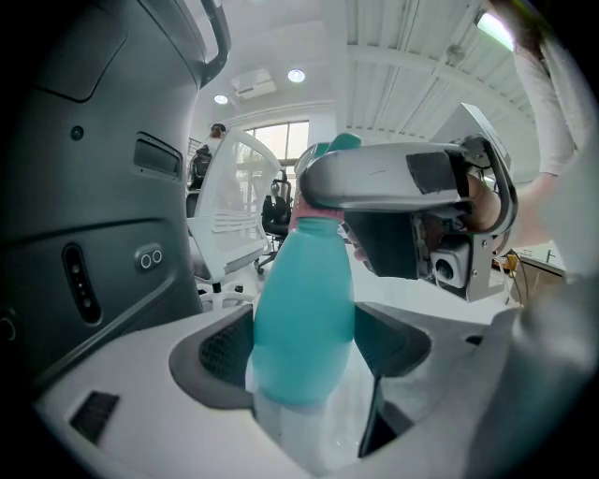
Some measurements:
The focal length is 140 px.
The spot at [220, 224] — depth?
The distance from the camera to the spot at [220, 224] is 50.2cm.
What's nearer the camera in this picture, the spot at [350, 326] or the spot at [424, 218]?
Of the spot at [350, 326] and the spot at [424, 218], nearest the camera position is the spot at [350, 326].
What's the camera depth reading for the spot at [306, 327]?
The depth of the spot at [306, 327] is 6.5cm.
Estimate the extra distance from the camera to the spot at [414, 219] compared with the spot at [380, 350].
The depth gap between the spot at [380, 350] and the farther spot at [414, 219] is 4.3cm.
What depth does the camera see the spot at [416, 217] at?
The spot at [416, 217] sits 9.8cm from the camera.
